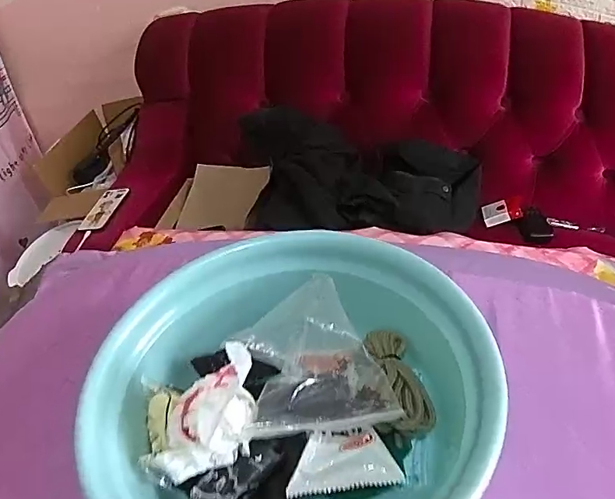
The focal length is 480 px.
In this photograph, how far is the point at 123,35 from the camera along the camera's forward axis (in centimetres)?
123.2

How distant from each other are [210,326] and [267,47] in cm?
88.1

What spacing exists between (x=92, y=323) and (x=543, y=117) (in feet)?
3.201

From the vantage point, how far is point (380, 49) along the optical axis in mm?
1008

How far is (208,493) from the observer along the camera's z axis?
27.2cm

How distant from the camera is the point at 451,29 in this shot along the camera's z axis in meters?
0.965

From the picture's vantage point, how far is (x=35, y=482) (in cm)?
33.3

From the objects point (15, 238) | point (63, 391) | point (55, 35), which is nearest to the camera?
point (63, 391)

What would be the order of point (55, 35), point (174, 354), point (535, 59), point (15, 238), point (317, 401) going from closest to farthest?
1. point (317, 401)
2. point (174, 354)
3. point (535, 59)
4. point (55, 35)
5. point (15, 238)

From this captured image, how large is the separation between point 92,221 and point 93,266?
1.632 ft

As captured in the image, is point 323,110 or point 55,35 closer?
point 323,110

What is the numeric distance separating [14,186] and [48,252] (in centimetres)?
48.8

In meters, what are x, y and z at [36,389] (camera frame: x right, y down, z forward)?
(-0.273, 0.121, 0.408)

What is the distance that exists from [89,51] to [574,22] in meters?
1.289

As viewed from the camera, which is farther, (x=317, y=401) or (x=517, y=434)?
(x=517, y=434)

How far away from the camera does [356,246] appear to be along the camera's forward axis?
14.17 inches

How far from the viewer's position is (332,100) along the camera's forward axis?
1.073 m

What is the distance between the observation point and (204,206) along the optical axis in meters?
1.097

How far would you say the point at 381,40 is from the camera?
1003 millimetres

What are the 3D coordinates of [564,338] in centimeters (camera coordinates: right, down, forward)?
(22.4, 6.8, 37.1)

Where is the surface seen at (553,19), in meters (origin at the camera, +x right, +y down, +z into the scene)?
(0.534, -0.578, 0.921)

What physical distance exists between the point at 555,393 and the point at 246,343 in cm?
24.4

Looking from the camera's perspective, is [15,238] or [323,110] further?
[15,238]
